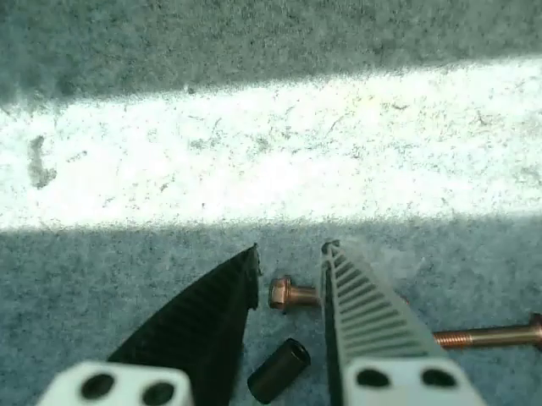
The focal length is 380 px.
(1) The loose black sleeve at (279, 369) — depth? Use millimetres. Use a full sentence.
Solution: The z-distance from the camera to the loose black sleeve at (279, 369) is 205 mm.
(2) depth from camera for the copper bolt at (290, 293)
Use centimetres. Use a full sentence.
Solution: The camera sees the copper bolt at (290, 293) at a depth of 20.6 cm.
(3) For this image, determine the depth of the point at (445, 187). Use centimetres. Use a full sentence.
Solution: The camera is separated from the point at (445, 187) by 20.0 cm.
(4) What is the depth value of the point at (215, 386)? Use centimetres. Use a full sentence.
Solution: The estimated depth of the point at (215, 386) from the camera is 8.9 cm.
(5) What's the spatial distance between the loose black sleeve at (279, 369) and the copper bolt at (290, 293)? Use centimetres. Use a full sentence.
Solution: In the real scene, the loose black sleeve at (279, 369) and the copper bolt at (290, 293) are separated by 4.1 cm, point to point.
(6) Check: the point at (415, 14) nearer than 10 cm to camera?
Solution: No.
